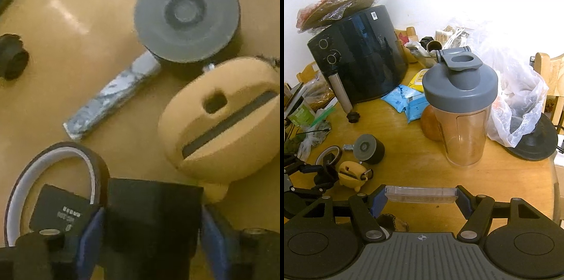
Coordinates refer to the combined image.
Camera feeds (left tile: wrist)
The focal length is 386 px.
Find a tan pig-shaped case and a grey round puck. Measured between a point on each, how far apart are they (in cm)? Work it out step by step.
Tan pig-shaped case: at (232, 128), depth: about 17.3 cm
Grey round puck: at (187, 17), depth: about 19.8 cm
Difference across the image: about 6.1 cm
Depth difference = 19.8 - 17.3 = 2.5 cm
Distance = sqrt(difference across the image^2 + depth difference^2) = sqrt(6.1^2 + 2.5^2) = 6.6 cm
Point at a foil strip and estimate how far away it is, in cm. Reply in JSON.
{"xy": [113, 97], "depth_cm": 24.4}
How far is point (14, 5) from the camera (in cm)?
35.6
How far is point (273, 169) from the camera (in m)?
0.194
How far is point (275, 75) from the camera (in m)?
0.175
